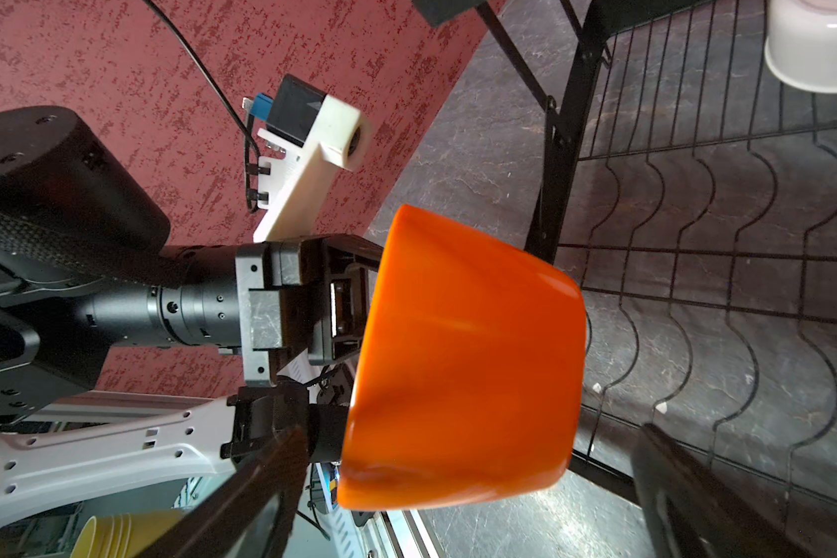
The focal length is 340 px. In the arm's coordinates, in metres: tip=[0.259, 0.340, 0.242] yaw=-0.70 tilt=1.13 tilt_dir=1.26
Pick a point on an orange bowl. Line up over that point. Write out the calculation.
Orange bowl: pixel (465, 402)
Going straight down, the gripper lands at: (480, 448)
Gap right in the image ≈ 0.000 m
Gap up in the image ≈ 0.011 m
Image right, in the arm's axes = (cos(yaw), sin(yaw)) = (cos(-0.70), sin(-0.70)) = (0.765, -0.644)
Image up, in the arm's axes = (-sin(yaw), cos(yaw)) = (0.644, 0.765)
Move = gap right · image right + gap up · image up = 0.000 · (0.765, -0.644) + 0.011 · (0.644, 0.765) = (0.007, 0.008) m
Target = tip + move = (0.259, 0.340) + (0.007, 0.008) = (0.266, 0.348) m
Distance to move = √(0.007² + 0.008²) = 0.011 m
Lined up before moving (within 0.02 m)? 0.011 < 0.02, so yes
